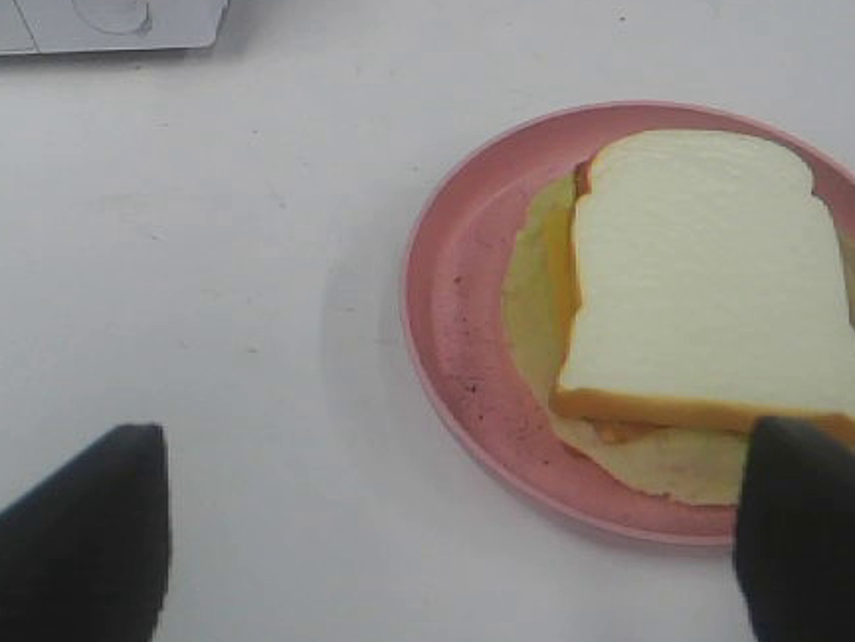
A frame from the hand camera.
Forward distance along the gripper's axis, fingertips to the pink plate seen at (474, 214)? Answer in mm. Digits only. 316
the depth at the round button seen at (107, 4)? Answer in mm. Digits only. 495
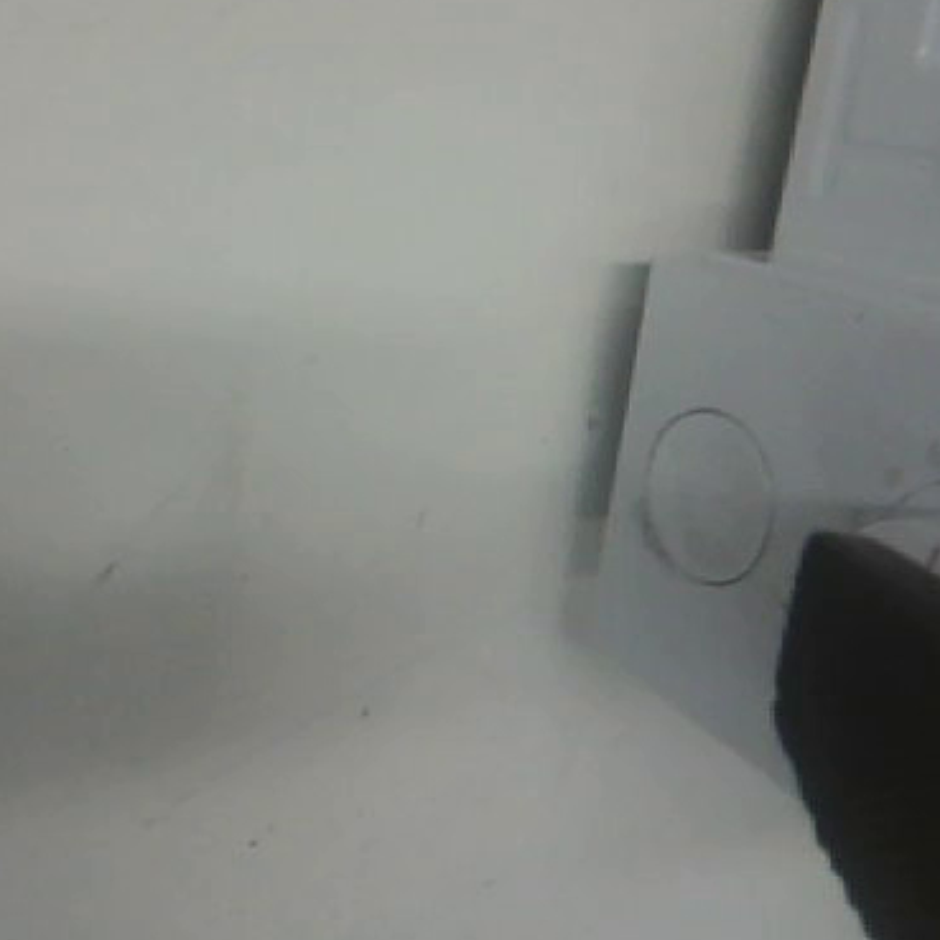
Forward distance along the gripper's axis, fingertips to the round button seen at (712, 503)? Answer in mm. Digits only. 131
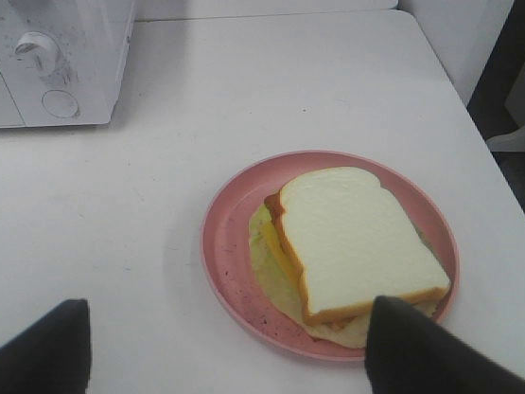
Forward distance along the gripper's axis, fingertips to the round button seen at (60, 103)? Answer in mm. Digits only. 406
